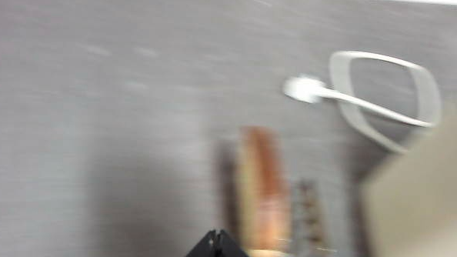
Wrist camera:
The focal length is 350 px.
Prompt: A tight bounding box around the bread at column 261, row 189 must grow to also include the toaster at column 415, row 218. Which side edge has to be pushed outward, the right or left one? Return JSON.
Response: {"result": "right"}

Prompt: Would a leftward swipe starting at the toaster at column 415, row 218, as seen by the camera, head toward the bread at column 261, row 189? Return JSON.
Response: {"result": "yes"}

